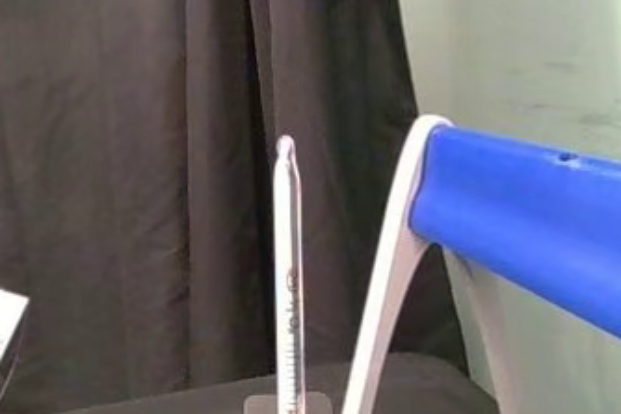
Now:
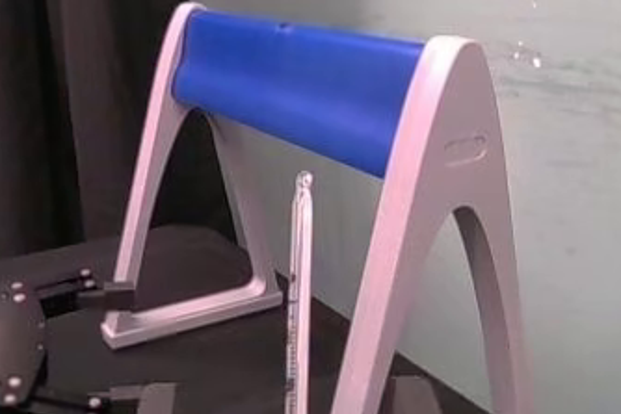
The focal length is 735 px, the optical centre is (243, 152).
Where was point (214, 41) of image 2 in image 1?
[465, 167]
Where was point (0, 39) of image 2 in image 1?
[216, 137]
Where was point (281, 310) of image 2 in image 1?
out of view
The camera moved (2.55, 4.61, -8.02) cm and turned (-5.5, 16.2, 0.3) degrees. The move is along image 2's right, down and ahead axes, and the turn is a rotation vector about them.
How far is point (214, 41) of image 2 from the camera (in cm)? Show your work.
In image 1: (465, 167)
Lens distortion: small
With the camera's turn undone = (465, 167) rotated by (5.5, -16.2, -0.3) degrees = (251, 96)
Parallax in y = 96 - 41 = 55 px
Pixels from centre = 96 - 152 = -56 px
Depth = (focal length * move down - pixels from centre * move ahead) / parallax = (735 * 4.61 - (-56) * (-8.02)) / 55 = (3388.35 - 449.12) / 55 = 2939.23 / 55 = 53.4 cm
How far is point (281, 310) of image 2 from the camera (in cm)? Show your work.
In image 1: out of view, so can't triangulate
Depth ≈ 65.5 cm
